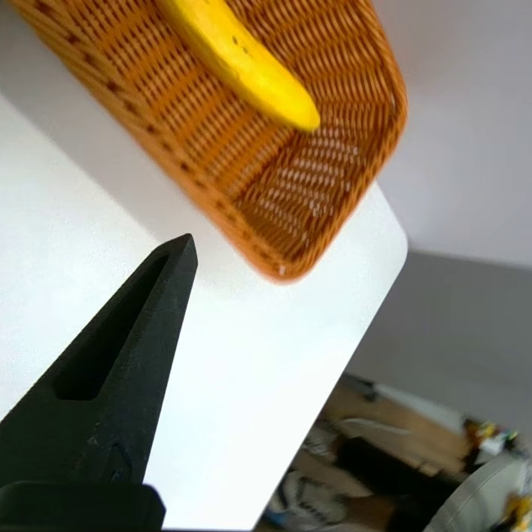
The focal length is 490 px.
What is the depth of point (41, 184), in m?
0.283
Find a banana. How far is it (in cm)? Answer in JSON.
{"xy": [223, 44], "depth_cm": 31.0}
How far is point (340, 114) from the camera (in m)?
0.389
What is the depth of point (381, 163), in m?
0.363
